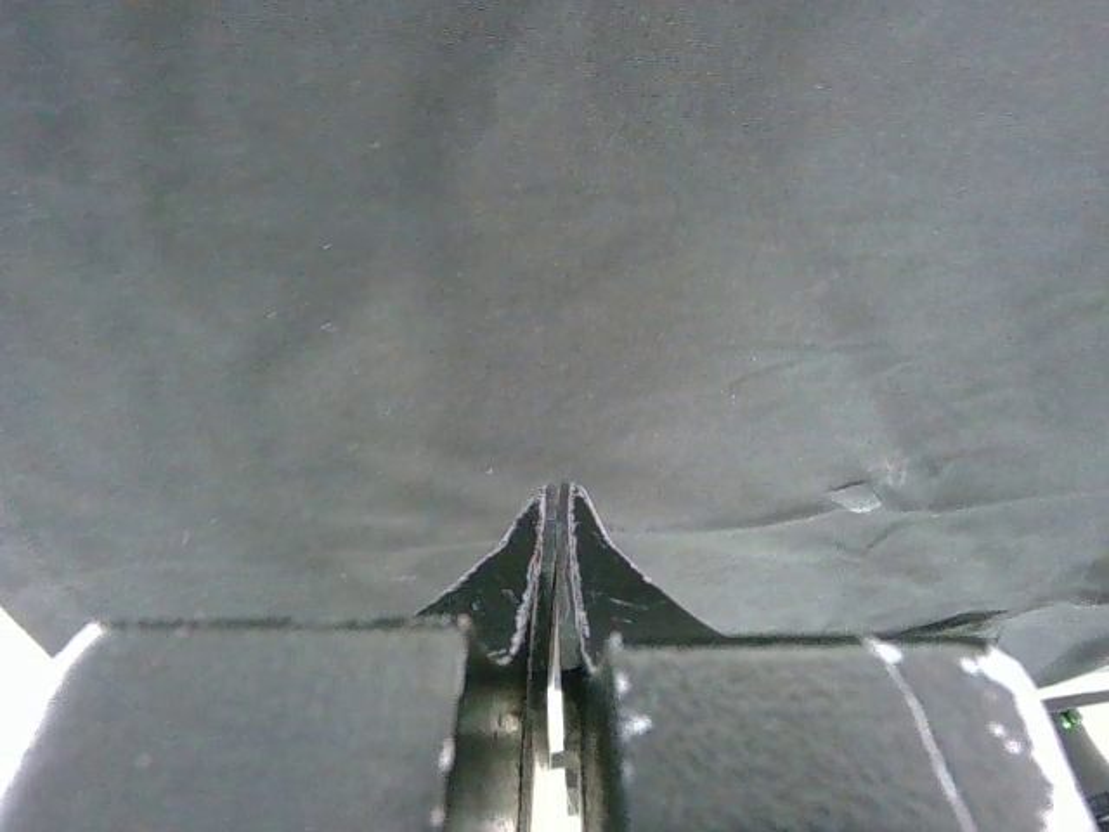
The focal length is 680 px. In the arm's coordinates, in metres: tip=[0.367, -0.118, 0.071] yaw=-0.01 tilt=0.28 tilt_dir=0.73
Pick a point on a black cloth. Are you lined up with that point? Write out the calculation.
Black cloth: at (359, 273)
Spot straight below the gripper: (514, 353)
Error right in the picture ≈ -0.037 m
Error up in the picture ≈ 0.031 m
Picture right, in the arm's axes = (cos(yaw), sin(yaw)) = (cos(-0.01), sin(-0.01)) = (1.000, -0.010)
Picture up, in the arm's axes = (-sin(yaw), cos(yaw)) = (0.010, 1.000)
Move = error right * picture right + error up * picture up = -0.037 * (1.000, -0.010) + 0.031 * (0.010, 1.000) = (-0.037, 0.031) m
Target = tip + move = (0.367, -0.118) + (-0.037, 0.031) = (0.330, -0.087) m
Length of the move = sqrt((-0.037)^2 + 0.031^2) = 0.048 m
Lined up (within 0.02 m)? 0.048 >= 0.02, so no
